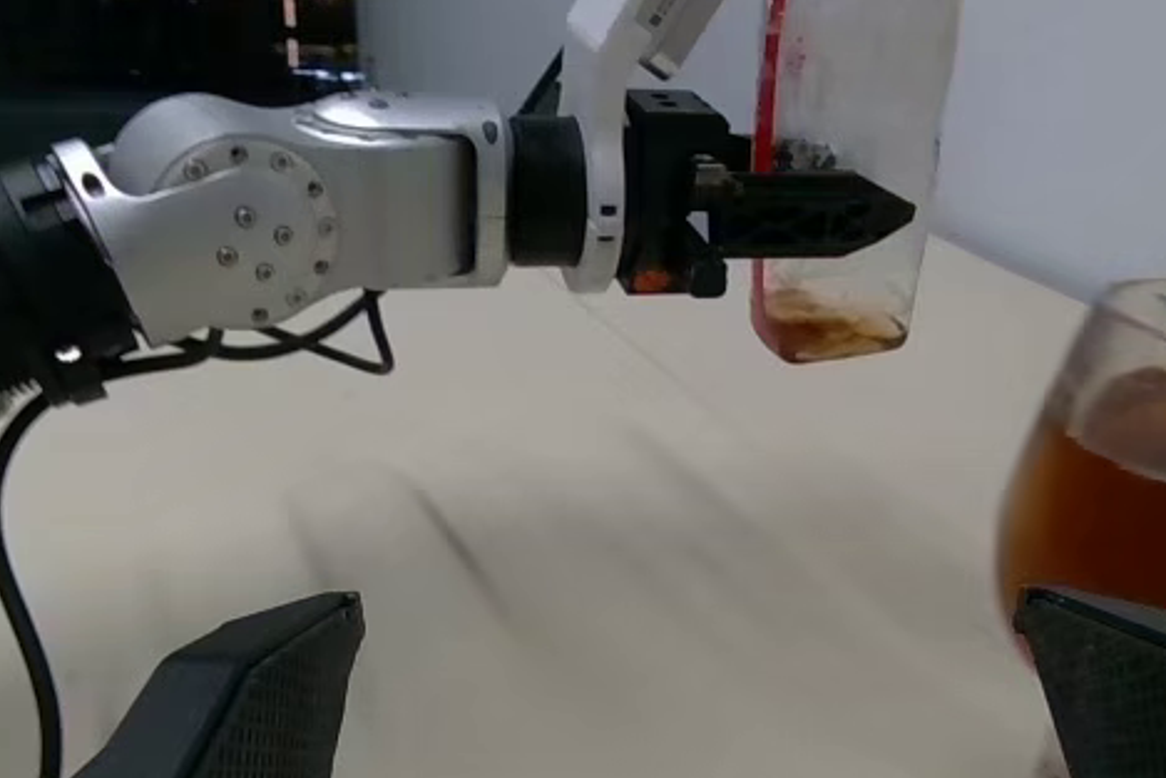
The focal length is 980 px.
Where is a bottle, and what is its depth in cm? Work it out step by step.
Position in the image: (863, 6)
Endpoints: (757, 138), (937, 155)
Size in the image = √((937 - 757)² + (155 - 138)²) = 181 px
Physical size ≈ 6.0 cm
Depth = focal length × physical size / size in the image = 980 × 6.0 / 181 = 32.5 cm
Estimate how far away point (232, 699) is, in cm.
7.3
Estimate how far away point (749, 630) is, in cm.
36.7
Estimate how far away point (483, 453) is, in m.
0.464
